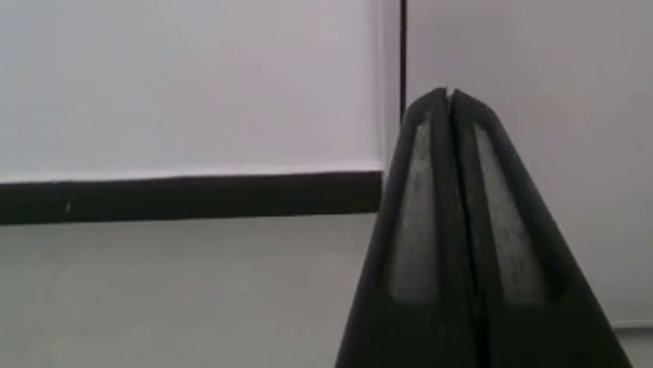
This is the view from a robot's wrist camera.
What's the distance to the spot at pixel (274, 129) from the camera position, in cm? Answer in JSON.
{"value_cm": 85.3}
how far away is the spot at pixel (280, 267) from the camera in this shot
I need it in cm. Answer in JSON.
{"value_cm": 89.8}
am i right that the spot at pixel (517, 20) is further from camera than the spot at pixel (173, 223)
Answer in JSON.
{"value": false}
Say the depth of the spot at pixel (104, 263). I need it in cm. Answer in JSON.
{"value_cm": 92.9}
Compute the depth of the spot at pixel (299, 165) in camera coordinates. I need it in cm. Answer in JSON.
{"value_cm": 89.6}
